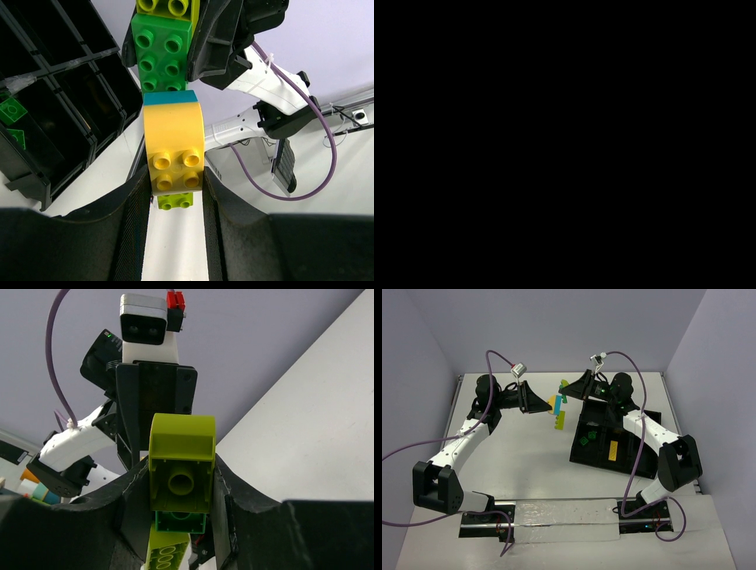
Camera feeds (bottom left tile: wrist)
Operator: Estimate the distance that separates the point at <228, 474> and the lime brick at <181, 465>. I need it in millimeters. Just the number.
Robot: 29
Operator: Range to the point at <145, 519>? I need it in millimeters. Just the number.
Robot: 107
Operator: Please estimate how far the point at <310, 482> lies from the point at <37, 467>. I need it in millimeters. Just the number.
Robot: 531
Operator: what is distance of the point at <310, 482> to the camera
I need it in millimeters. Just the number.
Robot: 445
